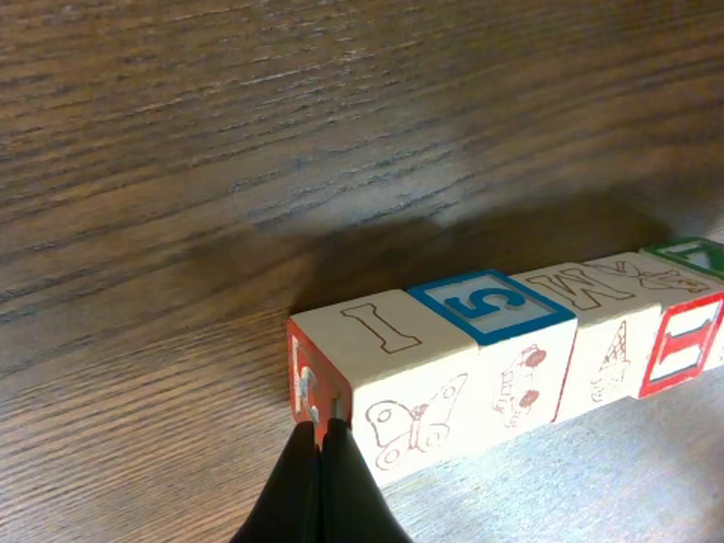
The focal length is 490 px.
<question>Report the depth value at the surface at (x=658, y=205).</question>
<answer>16.7cm</answer>
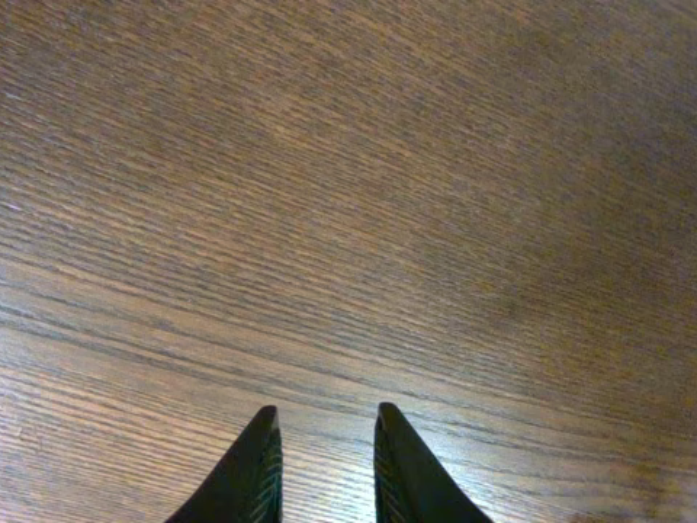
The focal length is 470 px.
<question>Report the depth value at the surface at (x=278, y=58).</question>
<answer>13.4cm</answer>
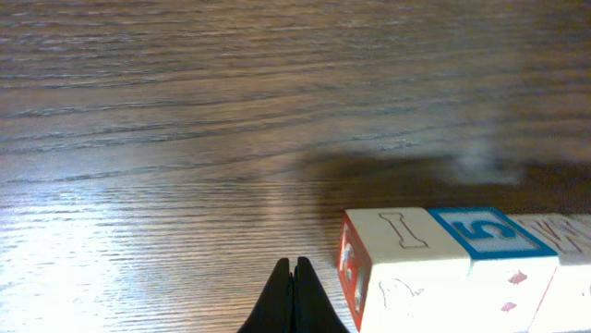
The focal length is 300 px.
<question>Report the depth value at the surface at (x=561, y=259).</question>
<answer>9.2cm</answer>
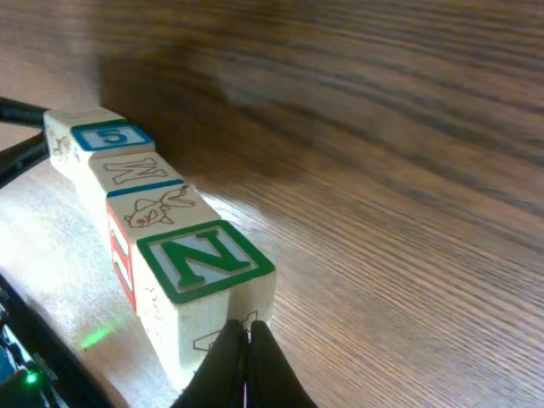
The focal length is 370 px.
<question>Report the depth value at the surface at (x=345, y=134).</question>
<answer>11.9cm</answer>
